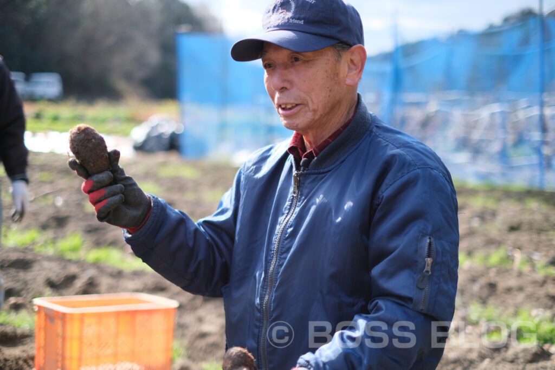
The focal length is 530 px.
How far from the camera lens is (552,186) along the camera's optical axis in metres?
7.84

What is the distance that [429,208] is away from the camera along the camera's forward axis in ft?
4.93

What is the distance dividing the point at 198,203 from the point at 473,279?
4015 mm

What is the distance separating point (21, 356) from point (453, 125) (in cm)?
766

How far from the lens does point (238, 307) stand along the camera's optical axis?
1912 millimetres

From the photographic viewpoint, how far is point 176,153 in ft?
49.2

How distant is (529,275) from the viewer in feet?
14.6

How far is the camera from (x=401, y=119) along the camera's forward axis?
911 cm

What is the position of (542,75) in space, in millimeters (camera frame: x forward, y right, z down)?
(7801, 3936, -1632)

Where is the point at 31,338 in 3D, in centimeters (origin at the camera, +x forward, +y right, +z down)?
(312, -146, 91)

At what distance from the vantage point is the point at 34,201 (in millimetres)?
7000

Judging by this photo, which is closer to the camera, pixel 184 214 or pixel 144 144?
pixel 184 214

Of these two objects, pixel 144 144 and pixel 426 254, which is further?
pixel 144 144

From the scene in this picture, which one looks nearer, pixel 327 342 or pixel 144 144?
pixel 327 342

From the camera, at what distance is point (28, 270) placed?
174 inches

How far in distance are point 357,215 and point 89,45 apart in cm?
952

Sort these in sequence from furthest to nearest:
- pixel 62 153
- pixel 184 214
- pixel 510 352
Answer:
pixel 62 153, pixel 510 352, pixel 184 214

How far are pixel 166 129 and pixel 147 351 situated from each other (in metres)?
13.7

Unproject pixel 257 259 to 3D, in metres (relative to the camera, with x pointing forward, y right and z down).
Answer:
(1.91, -0.07, 0.27)

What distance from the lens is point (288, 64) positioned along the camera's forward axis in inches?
70.5

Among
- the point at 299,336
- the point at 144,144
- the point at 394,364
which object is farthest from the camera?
the point at 144,144

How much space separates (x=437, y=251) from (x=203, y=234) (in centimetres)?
96

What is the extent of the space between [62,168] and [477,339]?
7.78 metres
